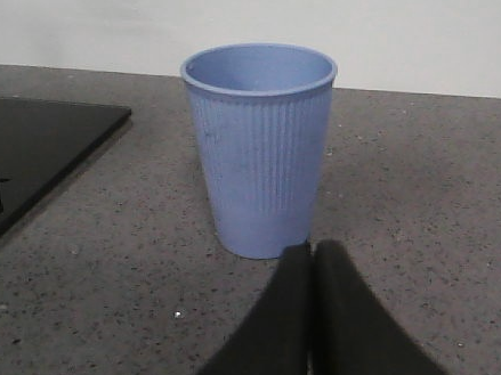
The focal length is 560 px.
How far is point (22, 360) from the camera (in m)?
0.251
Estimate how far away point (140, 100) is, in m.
0.521
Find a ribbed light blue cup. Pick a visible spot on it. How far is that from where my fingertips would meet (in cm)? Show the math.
Where the fingertips would meet: pixel (321, 284), depth: about 11.7 cm
Ribbed light blue cup: pixel (259, 96), depth: about 25.5 cm
Ahead = object depth - fingertip depth = 25.5 - 11.7 = 13.8 cm
Right of the fingertips: about -2.8 cm
Down from the fingertips: about -4.9 cm
Straight-line distance = sqrt(ahead^2 + right^2 + down^2) = sqrt(13.8^2 + (-2.8)^2 + (-4.9)^2) = 14.9 cm
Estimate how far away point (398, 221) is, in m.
0.355
